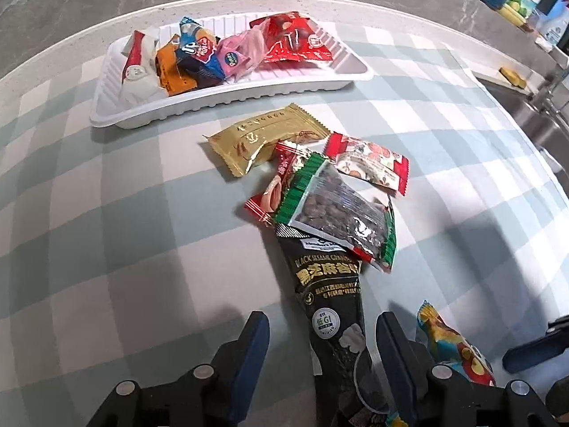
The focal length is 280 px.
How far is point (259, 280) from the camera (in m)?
0.163
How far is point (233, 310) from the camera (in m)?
0.152
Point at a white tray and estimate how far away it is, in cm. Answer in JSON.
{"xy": [269, 85], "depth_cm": 20.1}
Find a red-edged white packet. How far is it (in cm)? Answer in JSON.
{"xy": [356, 157], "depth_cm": 20.4}
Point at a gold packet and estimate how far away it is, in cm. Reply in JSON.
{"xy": [242, 141], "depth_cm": 17.8}
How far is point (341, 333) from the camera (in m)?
0.125
